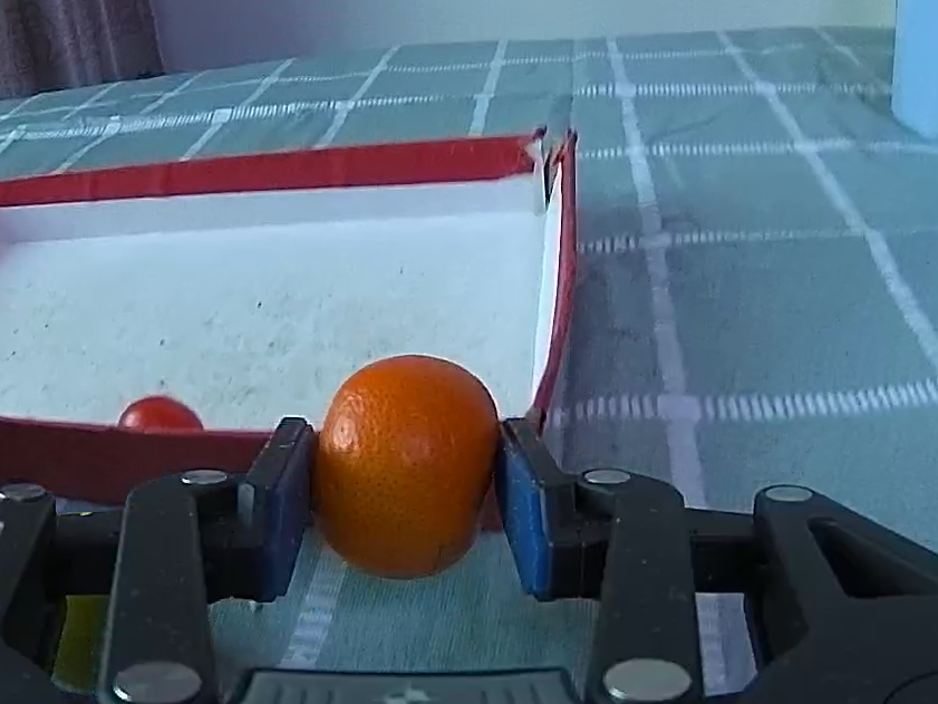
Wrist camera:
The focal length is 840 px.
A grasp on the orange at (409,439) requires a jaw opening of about 1.1 in.
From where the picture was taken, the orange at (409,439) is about 5.0 in away.
